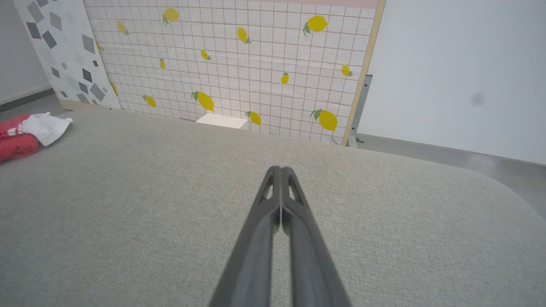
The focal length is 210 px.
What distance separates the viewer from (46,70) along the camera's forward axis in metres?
1.22

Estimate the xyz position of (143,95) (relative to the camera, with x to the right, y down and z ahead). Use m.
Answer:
(-0.701, -0.311, 1.123)

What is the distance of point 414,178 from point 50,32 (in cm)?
175.2

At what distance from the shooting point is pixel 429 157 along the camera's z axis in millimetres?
1053

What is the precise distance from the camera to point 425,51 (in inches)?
32.95

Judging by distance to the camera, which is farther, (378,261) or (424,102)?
(424,102)

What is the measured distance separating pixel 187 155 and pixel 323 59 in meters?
0.66

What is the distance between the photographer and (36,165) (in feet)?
1.11

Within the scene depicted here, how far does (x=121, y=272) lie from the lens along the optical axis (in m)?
0.21

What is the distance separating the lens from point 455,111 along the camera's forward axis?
0.92 m

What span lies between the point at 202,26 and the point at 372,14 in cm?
64.2

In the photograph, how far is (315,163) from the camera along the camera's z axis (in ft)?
1.25

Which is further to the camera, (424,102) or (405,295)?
(424,102)

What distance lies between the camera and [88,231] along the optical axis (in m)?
0.24

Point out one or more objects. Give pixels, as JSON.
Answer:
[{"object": "garment", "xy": [25, 138]}]

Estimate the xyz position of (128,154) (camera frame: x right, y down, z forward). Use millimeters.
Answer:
(-258, 2, 371)

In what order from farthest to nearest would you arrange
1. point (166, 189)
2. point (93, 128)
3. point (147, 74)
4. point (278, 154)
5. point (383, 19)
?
point (147, 74) → point (383, 19) → point (93, 128) → point (278, 154) → point (166, 189)

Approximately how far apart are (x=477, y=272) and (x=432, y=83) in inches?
35.96
